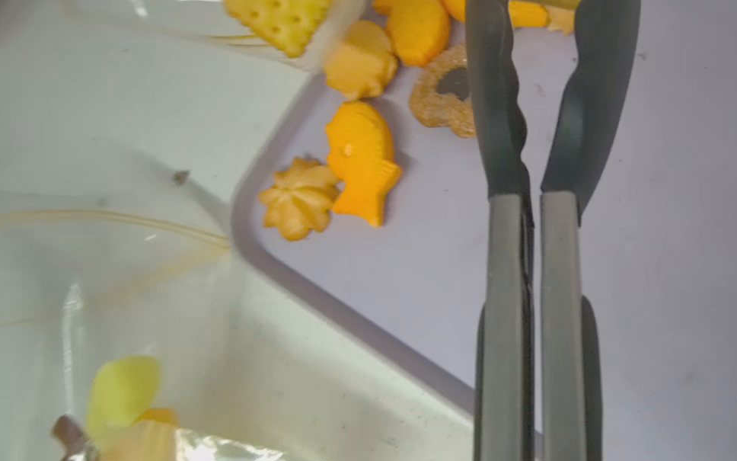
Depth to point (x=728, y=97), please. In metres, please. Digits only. 0.222
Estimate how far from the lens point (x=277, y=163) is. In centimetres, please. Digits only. 30.7
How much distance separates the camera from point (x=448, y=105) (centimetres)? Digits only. 27.2
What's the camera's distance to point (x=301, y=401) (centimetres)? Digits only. 25.9
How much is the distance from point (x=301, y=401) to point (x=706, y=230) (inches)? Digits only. 8.2
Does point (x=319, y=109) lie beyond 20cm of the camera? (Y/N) Y.
